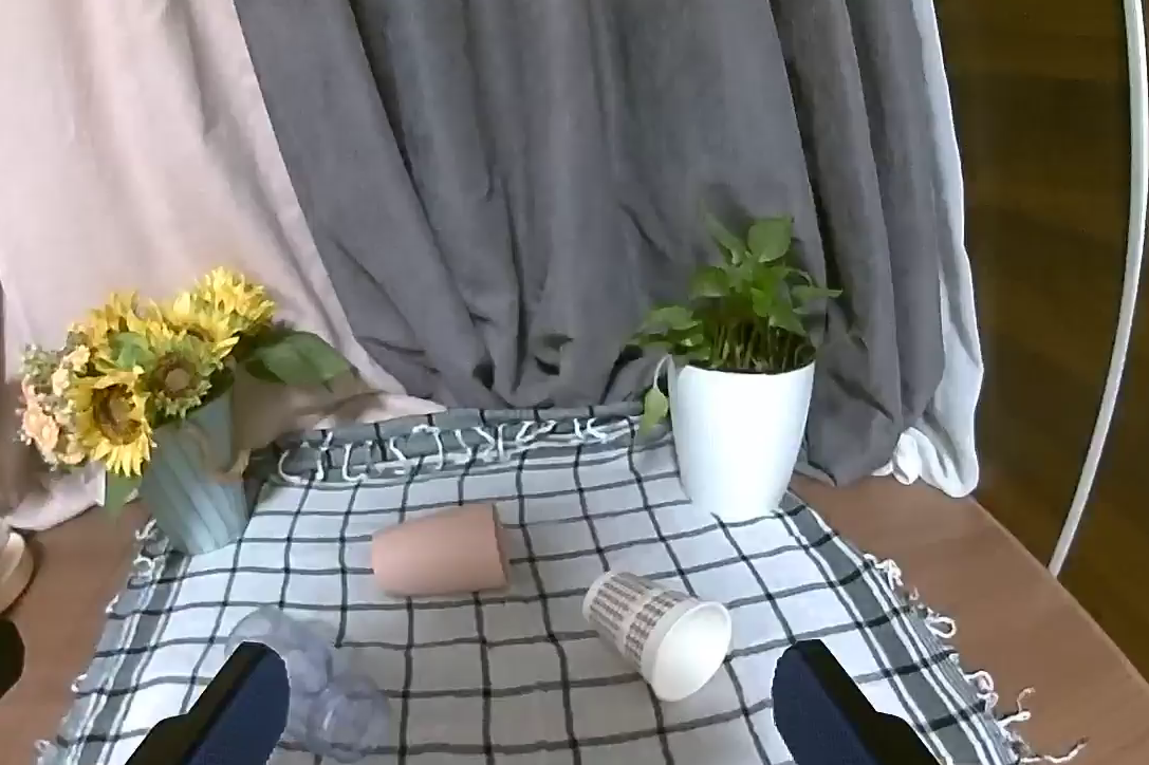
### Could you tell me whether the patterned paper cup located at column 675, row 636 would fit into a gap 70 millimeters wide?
Yes

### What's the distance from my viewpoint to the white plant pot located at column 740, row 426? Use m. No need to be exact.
0.55 meters

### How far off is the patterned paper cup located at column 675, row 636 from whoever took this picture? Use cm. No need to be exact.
40 centimeters

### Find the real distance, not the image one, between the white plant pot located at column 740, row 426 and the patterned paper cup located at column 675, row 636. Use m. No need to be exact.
0.23 meters

